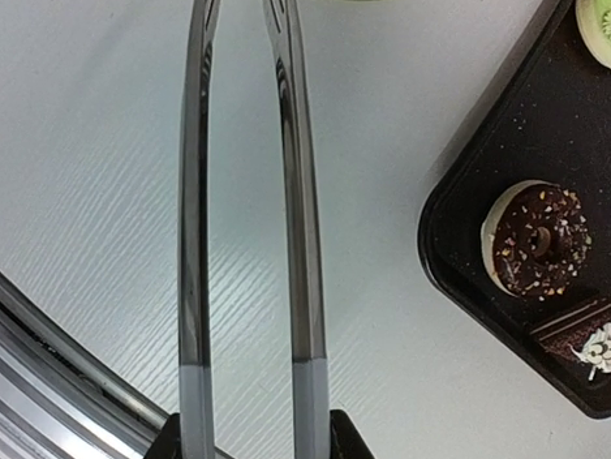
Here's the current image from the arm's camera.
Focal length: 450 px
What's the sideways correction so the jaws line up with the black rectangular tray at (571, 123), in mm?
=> right: 200
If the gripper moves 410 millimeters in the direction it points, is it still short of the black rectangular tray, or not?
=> nope
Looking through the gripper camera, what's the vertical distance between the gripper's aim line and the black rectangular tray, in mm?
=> up: 30
